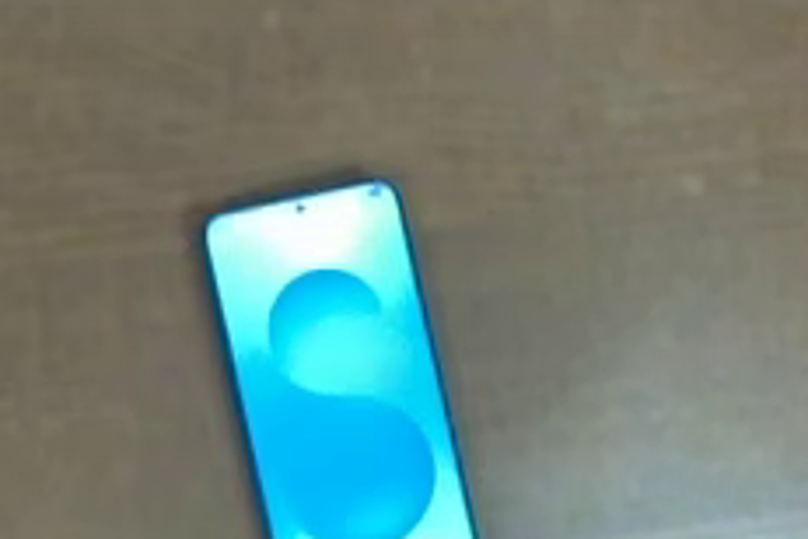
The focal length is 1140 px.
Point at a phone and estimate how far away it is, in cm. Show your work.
Pixel: (313, 274)
Opposite edges: (248, 433), (442, 390)
Size in pixels = √((442 − 248)² + (433 − 390)²) = 199 px
True size ≈ 7.3 cm
Distance = focal length × true size / size in pixels = 1140 × 7.3 / 199 = 41.8 cm
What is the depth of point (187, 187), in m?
0.42
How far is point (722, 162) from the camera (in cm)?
46.7
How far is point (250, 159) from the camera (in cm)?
42.2
